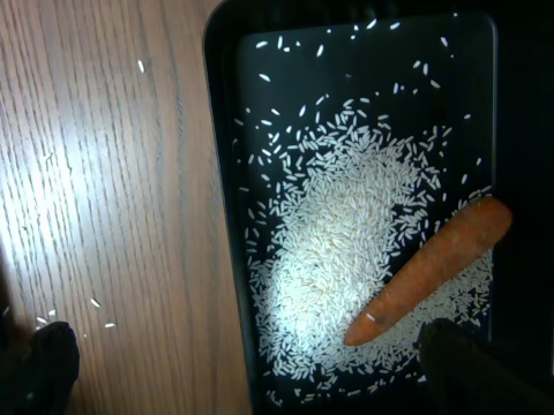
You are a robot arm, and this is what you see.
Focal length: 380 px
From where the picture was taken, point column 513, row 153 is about 0.243 metres away.
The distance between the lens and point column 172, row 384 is 0.253 metres.
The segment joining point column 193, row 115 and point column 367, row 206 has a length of 0.123 metres.
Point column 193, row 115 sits 0.219 metres from the camera.
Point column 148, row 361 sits 0.247 metres from the camera.
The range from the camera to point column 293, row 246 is 0.243 metres.
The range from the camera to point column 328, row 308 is 0.255 metres.
